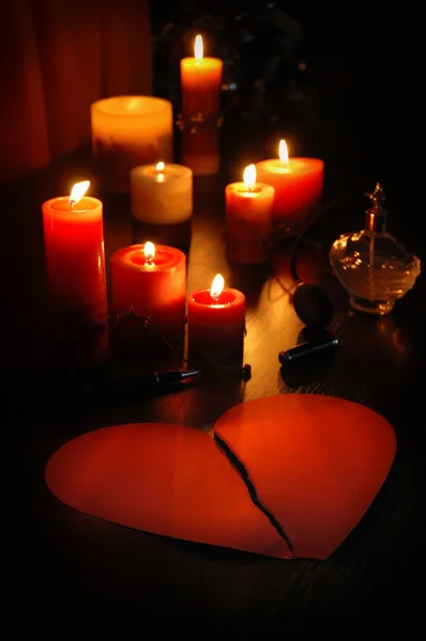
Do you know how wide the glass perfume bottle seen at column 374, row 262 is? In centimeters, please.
Just about 8.9 cm.
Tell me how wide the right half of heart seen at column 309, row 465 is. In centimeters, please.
Approximately 13.9 cm.
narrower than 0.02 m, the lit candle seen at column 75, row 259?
no
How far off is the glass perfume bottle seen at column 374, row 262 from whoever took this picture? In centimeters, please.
About 132.0 cm.
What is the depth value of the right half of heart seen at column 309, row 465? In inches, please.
Maybe 40.8 in.
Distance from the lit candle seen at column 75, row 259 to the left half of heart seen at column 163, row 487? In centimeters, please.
Just about 24.0 cm.
